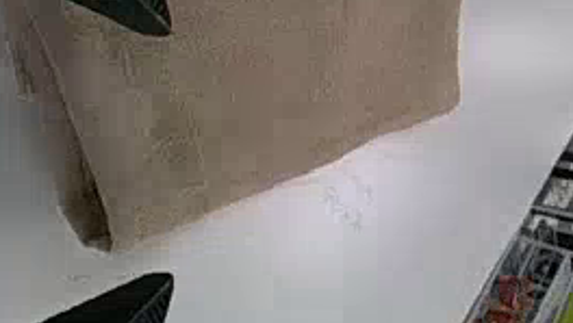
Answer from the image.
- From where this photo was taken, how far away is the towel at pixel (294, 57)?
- Approx. 34.2 centimetres
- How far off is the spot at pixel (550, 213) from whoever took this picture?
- Approx. 203.5 centimetres
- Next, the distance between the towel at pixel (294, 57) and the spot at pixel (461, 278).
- Approx. 41.8 centimetres
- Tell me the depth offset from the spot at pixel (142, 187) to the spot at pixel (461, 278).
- Approx. 32.4 centimetres
